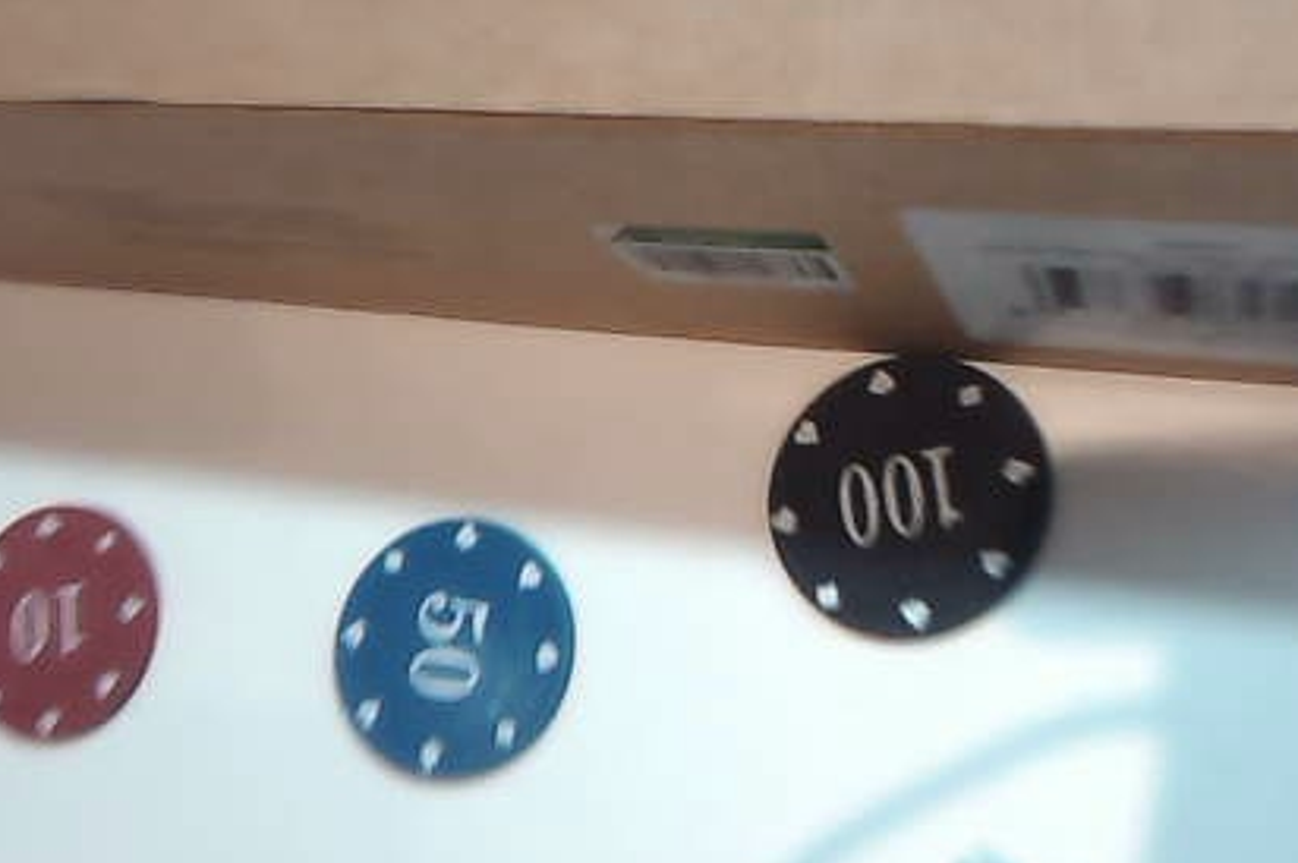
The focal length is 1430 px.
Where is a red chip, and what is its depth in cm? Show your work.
Pixel: (55, 618)
Edge pixels: (58, 505), (58, 741)
Size in pixels = 741 - 505 = 236 px
True size: about 3.8 cm
Depth = focal length * true size / size in pixels = 1430 * 3.8 / 236 = 23.0 cm
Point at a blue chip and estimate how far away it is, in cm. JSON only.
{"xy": [455, 647], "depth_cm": 20.5}
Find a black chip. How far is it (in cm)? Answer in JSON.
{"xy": [905, 496], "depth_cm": 18.8}
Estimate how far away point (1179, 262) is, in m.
0.141
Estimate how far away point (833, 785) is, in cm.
18.7
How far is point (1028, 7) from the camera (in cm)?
12.0
